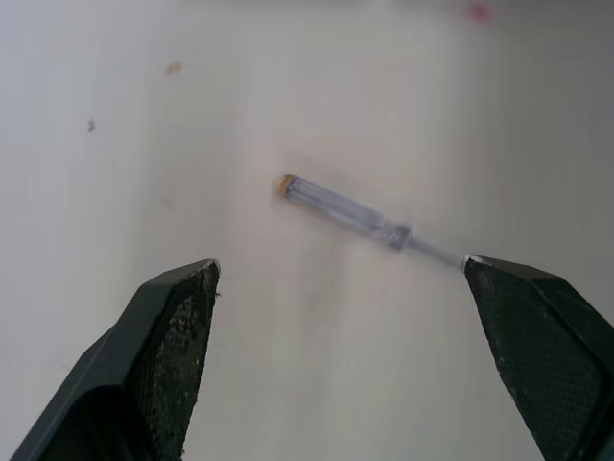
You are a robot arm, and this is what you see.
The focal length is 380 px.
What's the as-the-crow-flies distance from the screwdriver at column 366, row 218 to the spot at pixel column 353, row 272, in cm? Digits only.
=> 2.7
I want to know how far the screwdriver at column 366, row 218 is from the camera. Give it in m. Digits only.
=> 0.182
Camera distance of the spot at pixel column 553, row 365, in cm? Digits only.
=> 6.8
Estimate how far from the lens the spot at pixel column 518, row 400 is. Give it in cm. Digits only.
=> 7.9
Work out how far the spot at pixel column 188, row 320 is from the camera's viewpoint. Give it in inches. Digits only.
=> 3.1
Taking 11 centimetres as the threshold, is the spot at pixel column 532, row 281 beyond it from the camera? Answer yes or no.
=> No.
